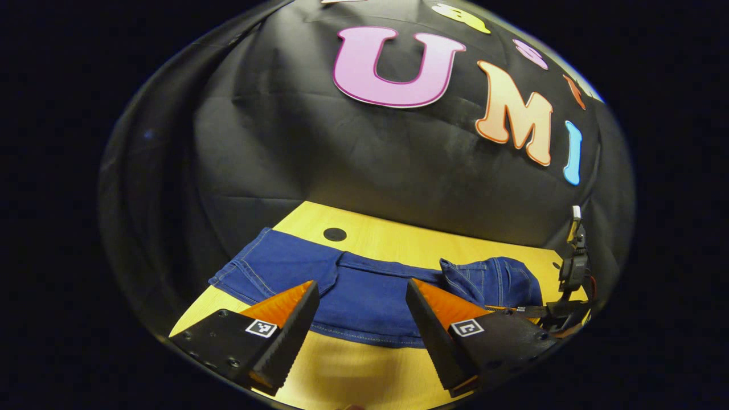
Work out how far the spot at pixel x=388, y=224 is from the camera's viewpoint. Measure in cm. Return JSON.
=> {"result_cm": 50.5}
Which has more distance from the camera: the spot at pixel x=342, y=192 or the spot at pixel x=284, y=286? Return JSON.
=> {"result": "spot at pixel x=342, y=192"}
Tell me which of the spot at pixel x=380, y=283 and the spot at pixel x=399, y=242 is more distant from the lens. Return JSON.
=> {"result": "spot at pixel x=399, y=242"}
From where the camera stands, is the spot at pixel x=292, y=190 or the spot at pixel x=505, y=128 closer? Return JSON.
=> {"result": "spot at pixel x=505, y=128"}
